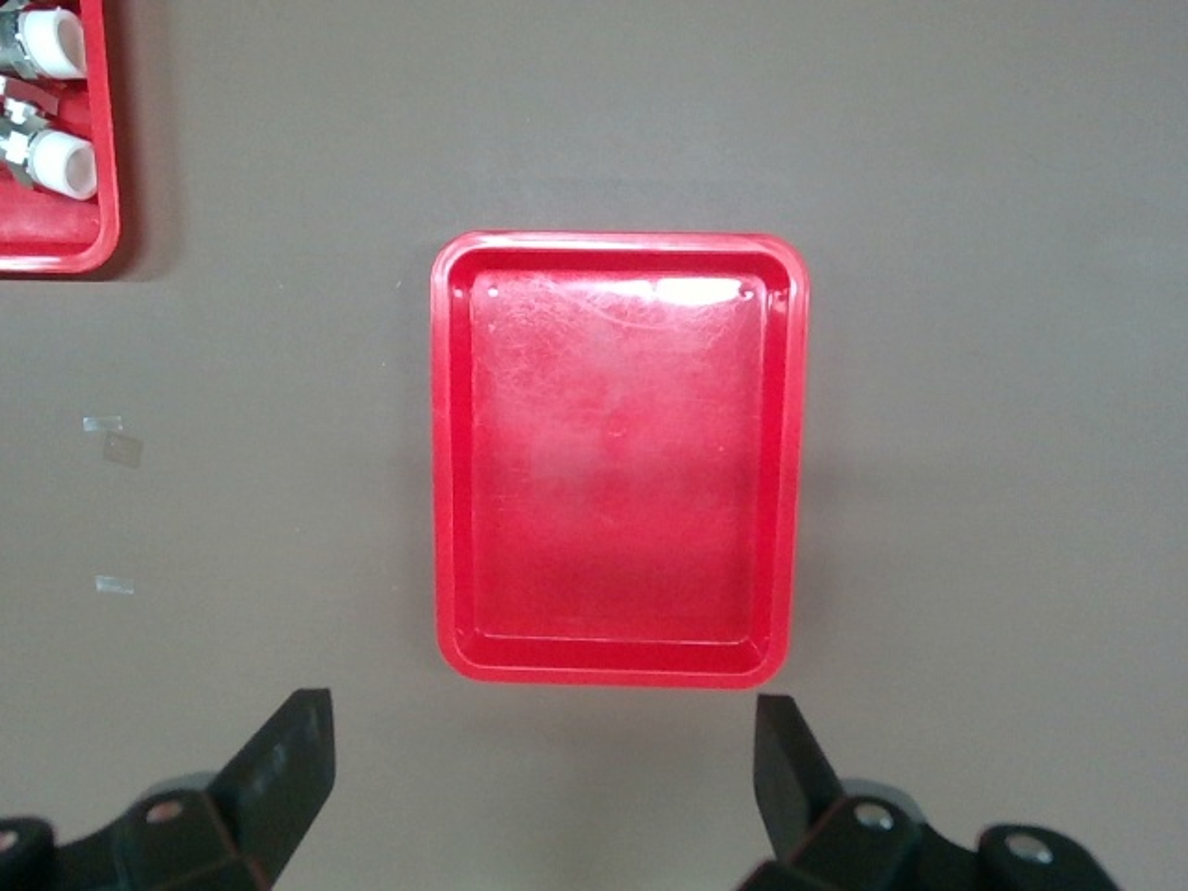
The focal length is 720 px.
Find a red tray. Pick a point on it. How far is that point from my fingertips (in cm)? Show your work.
Where the fingertips would meet: at (551, 710), depth ~ 16.4 cm
Red tray: at (620, 372), depth ~ 53.7 cm
Forward = object depth - fingertip depth = 53.7 - 16.4 = 37.3 cm
Right of the fingertips ~ 2.7 cm
Down from the fingertips ~ -11.7 cm
Straight-line distance = sqrt(forward**2 + right**2 + down**2) = sqrt(37.3**2 + 2.7**2 + (-11.7)**2) = 39.2 cm
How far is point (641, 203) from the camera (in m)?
0.52
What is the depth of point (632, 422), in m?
0.54
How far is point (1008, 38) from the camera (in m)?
0.49
